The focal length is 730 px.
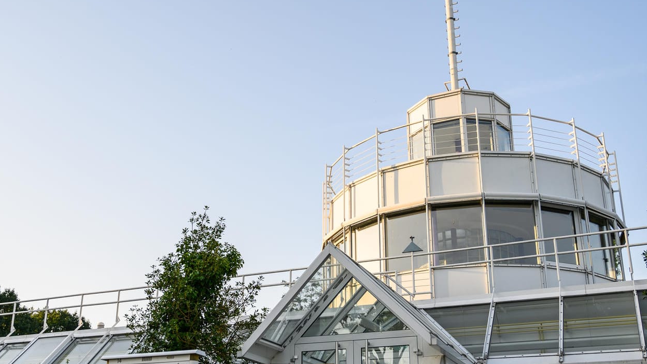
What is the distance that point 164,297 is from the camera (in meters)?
12.8

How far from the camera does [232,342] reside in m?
12.6

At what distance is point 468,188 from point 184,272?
948 centimetres

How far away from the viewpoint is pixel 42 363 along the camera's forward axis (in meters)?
19.1

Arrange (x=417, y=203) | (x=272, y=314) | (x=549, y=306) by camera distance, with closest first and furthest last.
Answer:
(x=272, y=314), (x=549, y=306), (x=417, y=203)

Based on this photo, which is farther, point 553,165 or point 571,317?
point 553,165

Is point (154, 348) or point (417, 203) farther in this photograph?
point (417, 203)

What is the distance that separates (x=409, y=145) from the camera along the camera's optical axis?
2177 cm

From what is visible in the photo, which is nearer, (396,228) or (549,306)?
(549,306)

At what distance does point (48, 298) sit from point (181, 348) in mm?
11671

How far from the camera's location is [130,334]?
18659 mm

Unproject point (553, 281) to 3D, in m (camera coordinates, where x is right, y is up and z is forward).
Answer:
(5.69, -2.47, 18.59)

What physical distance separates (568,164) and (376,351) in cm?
1069

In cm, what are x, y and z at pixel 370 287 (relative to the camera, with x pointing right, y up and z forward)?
(74, -168, 1176)

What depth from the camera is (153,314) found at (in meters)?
12.8

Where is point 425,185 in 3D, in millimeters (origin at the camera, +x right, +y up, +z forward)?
(2769, -85, 20123)

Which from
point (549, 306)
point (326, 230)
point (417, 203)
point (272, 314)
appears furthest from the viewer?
point (326, 230)

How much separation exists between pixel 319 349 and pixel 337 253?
1.71 meters

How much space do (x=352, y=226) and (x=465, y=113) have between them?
466 centimetres

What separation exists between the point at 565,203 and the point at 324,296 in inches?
392

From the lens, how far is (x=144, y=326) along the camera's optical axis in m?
13.2

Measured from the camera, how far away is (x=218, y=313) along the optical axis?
41.8ft

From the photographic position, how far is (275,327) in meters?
12.0
